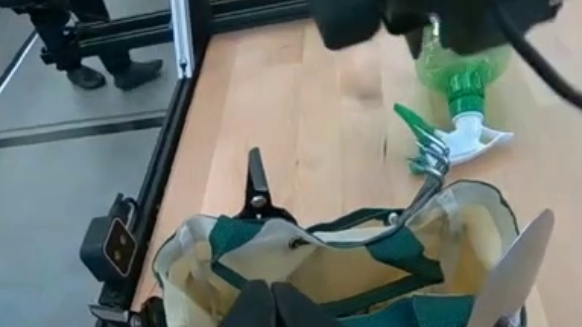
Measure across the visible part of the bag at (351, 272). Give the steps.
Real size ≈ 18.7 cm
Edge pixels: (166, 242), (525, 301)
Size in the image = √((525 - 166)² + (301 - 242)²) = 364 px
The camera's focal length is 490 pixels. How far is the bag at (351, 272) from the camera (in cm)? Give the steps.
Distance from the camera = focal length × real size / size in the image = 490 × 18.7 / 364 = 25.2 cm
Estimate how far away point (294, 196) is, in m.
0.481
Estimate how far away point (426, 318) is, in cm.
21.5
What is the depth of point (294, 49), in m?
0.651
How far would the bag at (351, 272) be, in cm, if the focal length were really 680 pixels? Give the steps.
Distance from the camera = focal length × real size / size in the image = 680 × 18.7 / 364 = 34.9 cm
